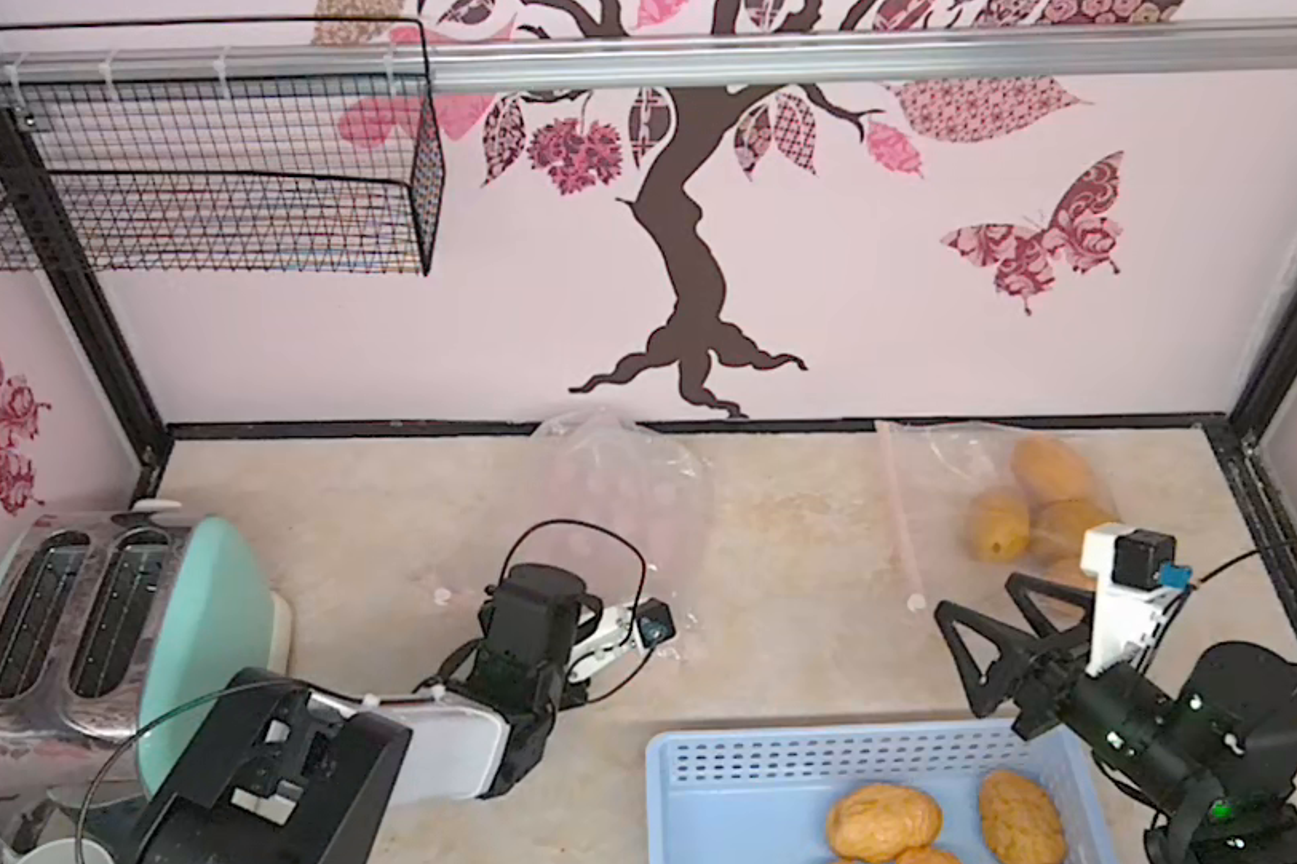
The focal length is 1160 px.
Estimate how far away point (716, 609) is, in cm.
108.1
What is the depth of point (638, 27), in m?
0.948
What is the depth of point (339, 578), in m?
1.107
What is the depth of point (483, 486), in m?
1.191
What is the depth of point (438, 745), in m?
0.661
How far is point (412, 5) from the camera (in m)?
0.926
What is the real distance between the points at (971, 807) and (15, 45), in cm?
99.2
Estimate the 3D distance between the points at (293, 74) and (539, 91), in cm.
20.3
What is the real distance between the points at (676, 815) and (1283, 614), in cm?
60.9
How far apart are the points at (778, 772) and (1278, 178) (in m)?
0.733
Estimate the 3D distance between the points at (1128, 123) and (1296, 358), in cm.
33.5
